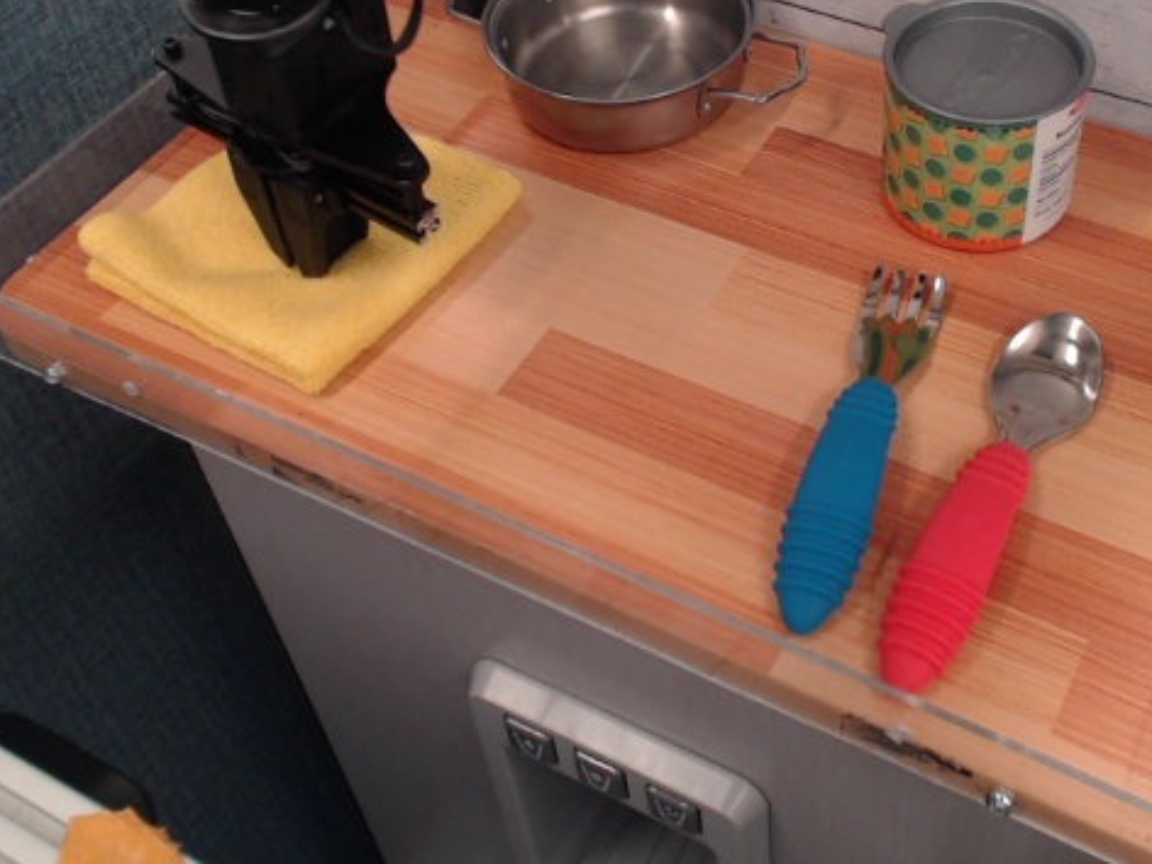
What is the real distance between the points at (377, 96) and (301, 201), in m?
0.040
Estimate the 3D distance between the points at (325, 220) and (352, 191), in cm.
1.4
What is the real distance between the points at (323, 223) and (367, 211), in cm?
1.5
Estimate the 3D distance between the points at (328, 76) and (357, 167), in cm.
2.9
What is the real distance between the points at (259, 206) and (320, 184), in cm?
3.7
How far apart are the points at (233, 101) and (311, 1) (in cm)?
5.0
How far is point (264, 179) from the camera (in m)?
0.465
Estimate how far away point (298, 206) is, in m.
0.458
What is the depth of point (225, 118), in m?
0.469
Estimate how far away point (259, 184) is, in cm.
46.4
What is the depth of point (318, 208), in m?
0.454
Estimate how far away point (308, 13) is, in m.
0.409
